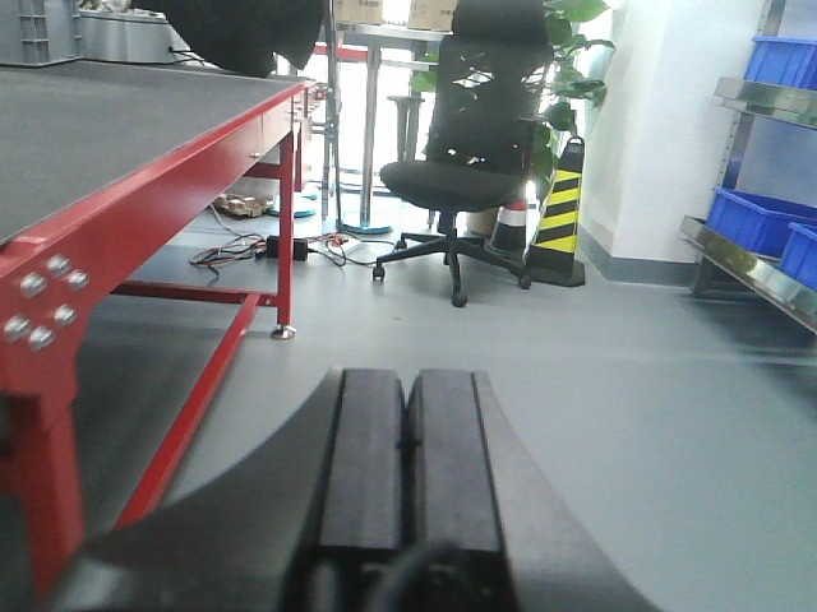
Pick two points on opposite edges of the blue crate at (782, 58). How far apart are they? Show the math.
True size ≈ 15.7 cm
Edges: (780, 85), (784, 38)
Apparent size = √((784 - 780)² + (85 - 38)²) = 47 px
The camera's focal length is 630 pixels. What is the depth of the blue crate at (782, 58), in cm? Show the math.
Depth = focal length · true size / apparent size = 630 · 15.7 / 47 = 210.4 cm
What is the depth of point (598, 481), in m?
1.509
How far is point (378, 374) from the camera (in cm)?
11.5
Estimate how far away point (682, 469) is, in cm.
158.0
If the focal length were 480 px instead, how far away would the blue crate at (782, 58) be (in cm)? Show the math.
Depth = focal length · true size / apparent size = 480 · 15.7 / 47 = 160.3 cm
